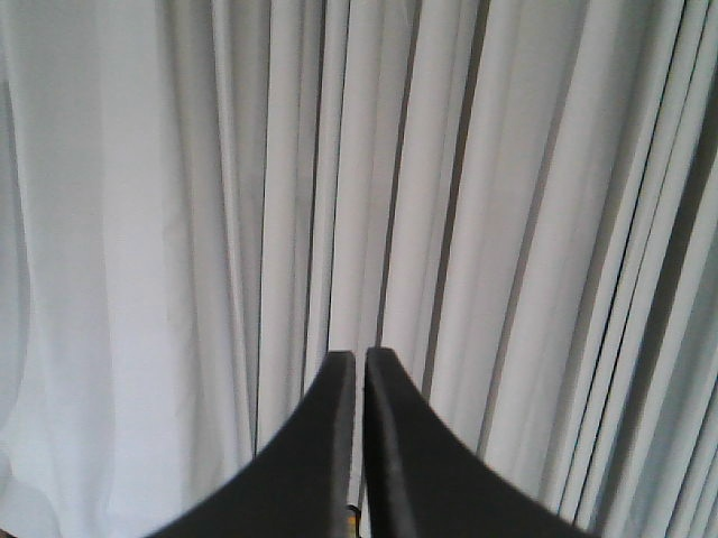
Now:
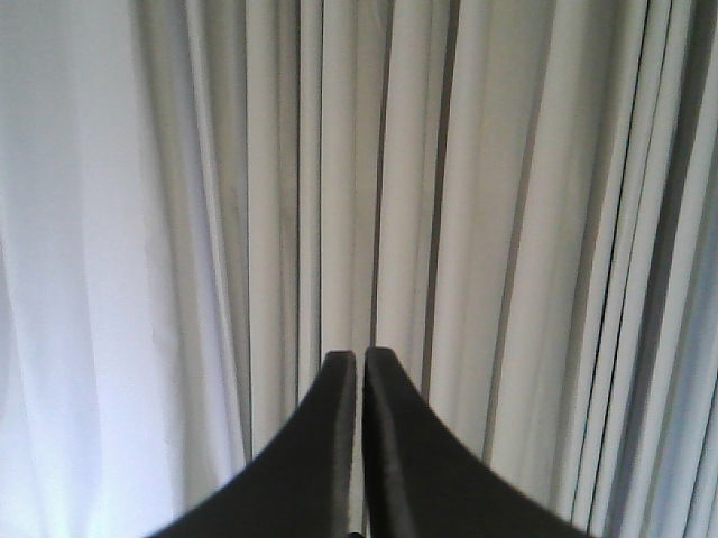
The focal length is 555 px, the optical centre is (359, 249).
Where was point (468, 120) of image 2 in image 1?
[489, 124]
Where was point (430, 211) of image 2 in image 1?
[444, 210]
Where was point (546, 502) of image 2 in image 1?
[538, 490]
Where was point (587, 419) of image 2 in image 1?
[583, 418]
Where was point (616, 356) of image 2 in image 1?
[617, 358]
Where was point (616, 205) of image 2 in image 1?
[630, 215]
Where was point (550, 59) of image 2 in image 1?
[576, 67]
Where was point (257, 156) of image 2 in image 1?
[276, 149]
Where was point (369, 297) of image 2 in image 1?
[379, 290]
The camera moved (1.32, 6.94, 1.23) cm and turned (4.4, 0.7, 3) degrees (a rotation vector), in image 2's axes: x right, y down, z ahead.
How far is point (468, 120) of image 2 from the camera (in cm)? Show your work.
Same point in image 1: (489, 124)
Lens distortion: small
Without the rotation = (489, 124) rotated by (-4.4, -0.7, -3) degrees = (475, 162)
Shift in y = 162 - 120 = 42 px
Pixels from centre = 162 - 249 = -87 px
Depth = (focal length * move down - pixels from centre * move ahead) / shift = (555 * 6.94 - (-87) * 1.23) / 42 = (3851.7 - (-107.01)) / 42 = 3958.71 / 42 = 94.3 cm
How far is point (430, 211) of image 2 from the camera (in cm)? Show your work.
Same point in image 1: (444, 210)
Lens distortion: small
Without the rotation = (444, 210) rotated by (-4.4, -0.7, -3) degrees = (436, 249)
Shift in y = 249 - 211 = 38 px
Pixels from centre = 249 - 249 = 0 px
Depth = (focal length * move down - pixels from centre * move ahead) / shift = (555 * 6.94 - 0 * 1.23) / 38 = (3851.7 - 0) / 38 = 3851.7 / 38 = 101.4 cm
